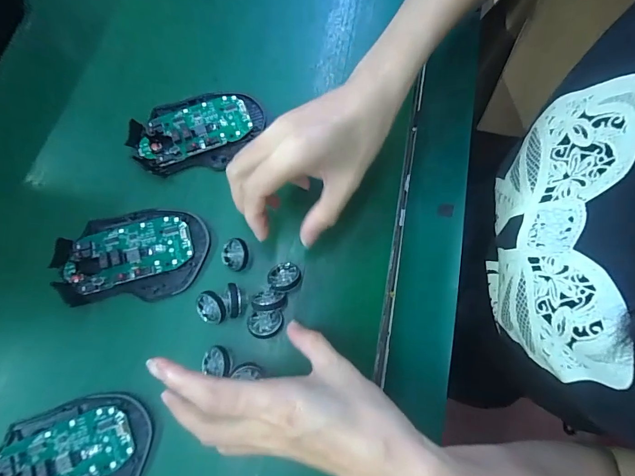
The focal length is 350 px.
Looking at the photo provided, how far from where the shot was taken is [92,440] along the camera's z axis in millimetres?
249

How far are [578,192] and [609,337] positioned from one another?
8.5 centimetres

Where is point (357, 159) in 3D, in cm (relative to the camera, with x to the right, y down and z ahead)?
(2.8, -5.4, 24.1)

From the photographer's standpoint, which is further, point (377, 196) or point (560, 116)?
point (377, 196)

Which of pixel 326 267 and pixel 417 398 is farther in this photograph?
pixel 326 267

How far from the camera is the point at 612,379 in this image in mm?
159

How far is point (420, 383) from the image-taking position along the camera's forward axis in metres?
0.268

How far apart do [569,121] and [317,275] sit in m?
0.205

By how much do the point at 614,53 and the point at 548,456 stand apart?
0.260 metres

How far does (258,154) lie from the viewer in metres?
0.233

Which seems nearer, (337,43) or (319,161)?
(319,161)

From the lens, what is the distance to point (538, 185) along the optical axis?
0.718 ft

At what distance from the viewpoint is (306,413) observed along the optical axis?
191 millimetres

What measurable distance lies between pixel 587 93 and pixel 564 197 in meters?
0.060

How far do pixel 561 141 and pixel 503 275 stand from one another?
3.54 inches

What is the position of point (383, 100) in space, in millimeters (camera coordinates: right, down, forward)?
(44, -93, 235)

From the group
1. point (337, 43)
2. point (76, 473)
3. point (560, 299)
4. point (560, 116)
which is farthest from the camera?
point (337, 43)

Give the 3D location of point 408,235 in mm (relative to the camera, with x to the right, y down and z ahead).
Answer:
(82, -3, 315)

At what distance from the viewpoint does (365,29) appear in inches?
14.03

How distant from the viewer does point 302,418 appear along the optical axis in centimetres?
19.0

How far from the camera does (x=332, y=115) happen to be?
230mm

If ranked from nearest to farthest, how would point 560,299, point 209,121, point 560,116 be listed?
point 560,299 → point 560,116 → point 209,121

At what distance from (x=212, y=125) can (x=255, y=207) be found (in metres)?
0.121
